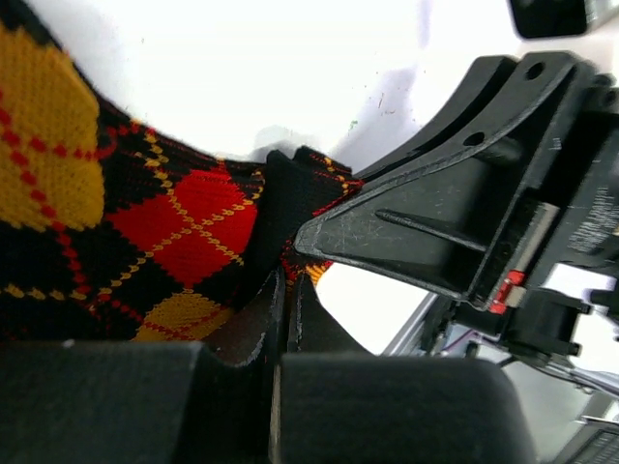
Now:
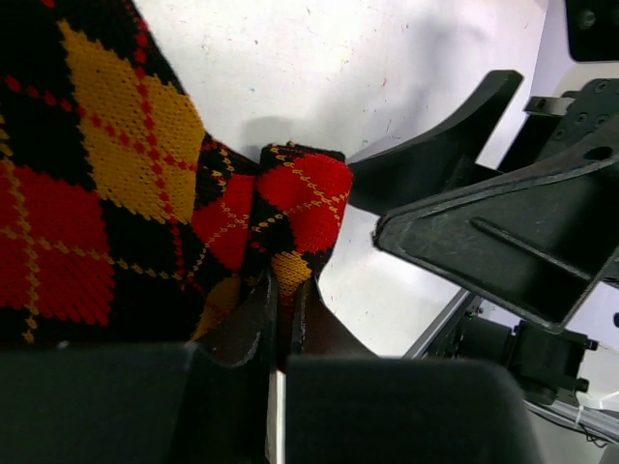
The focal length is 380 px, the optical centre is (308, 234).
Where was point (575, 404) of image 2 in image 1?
[568, 365]
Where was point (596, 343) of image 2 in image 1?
[589, 307]
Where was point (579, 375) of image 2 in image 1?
[572, 339]
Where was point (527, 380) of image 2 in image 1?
[523, 345]
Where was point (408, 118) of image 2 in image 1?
[403, 89]
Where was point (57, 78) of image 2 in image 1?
out of view
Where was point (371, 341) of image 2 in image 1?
[367, 324]
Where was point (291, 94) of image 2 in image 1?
[265, 83]
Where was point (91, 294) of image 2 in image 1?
hidden
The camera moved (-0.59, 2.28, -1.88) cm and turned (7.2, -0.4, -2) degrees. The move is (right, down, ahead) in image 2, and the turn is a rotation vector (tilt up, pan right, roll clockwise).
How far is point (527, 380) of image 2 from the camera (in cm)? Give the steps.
Match in image 1: (523, 345)
Lens distortion: small
With the camera's turn undone = (523, 345) rotated by (-7.2, 0.4, 2) degrees = (532, 408)
Shift in y = 408 - 380 = 28 px
Pixels from centre = 408 - 234 = 174 px
Depth = (focal length * move down - pixels from centre * move ahead) / shift = (380 * 2.28 - 174 * (-1.88)) / 28 = (866.4 - (-327.12)) / 28 = 1193.52 / 28 = 42.6 cm
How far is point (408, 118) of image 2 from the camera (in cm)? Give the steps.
Match in image 1: (403, 89)
Lens distortion: small
With the camera's turn undone = (403, 89) rotated by (-7.2, 0.4, 2) degrees = (406, 145)
Shift in y = 145 - 118 = 27 px
Pixels from centre = 145 - 234 = -89 px
Depth = (focal length * move down - pixels from centre * move ahead) / shift = (380 * 2.28 - (-89) * (-1.88)) / 27 = (866.4 - 167.32) / 27 = 699.08 / 27 = 25.9 cm
